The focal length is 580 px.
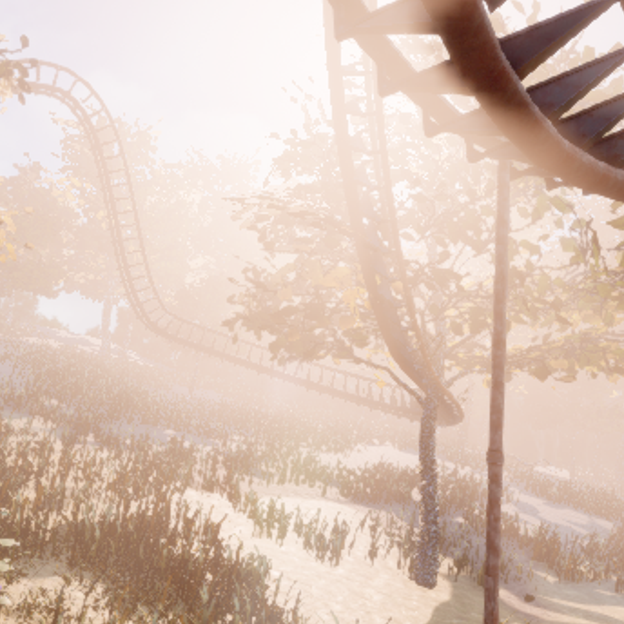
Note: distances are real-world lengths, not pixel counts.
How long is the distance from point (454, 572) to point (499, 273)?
679 inches

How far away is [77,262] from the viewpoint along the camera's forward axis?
66.4 m

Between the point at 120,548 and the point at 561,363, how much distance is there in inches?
645

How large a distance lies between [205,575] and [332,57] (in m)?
14.0

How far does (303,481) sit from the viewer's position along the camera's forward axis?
28969mm

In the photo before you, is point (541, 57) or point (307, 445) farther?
point (307, 445)

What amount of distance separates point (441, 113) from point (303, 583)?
1478cm

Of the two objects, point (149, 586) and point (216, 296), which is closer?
point (149, 586)

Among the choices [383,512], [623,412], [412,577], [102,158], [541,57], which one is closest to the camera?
[541,57]

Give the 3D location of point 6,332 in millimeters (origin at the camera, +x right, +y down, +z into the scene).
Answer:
(-31720, 2234, 58300)

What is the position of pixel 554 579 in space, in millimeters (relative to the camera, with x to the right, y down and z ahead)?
(9618, 10751, 23744)

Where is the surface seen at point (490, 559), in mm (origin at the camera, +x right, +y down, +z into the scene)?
(2035, 2861, 6786)

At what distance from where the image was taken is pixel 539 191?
21.8m

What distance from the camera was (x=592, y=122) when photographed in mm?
6298

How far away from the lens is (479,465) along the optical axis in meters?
45.5

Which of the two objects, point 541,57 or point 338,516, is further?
point 338,516

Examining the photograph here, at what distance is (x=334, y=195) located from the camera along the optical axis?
19.1 metres

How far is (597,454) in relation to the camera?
7877 centimetres

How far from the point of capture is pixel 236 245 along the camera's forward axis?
7500 cm

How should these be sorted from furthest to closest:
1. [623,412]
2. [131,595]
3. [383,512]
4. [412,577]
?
[623,412]
[383,512]
[412,577]
[131,595]

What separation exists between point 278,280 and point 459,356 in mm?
11050

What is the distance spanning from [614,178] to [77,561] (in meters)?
15.1

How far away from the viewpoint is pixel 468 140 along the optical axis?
737 centimetres
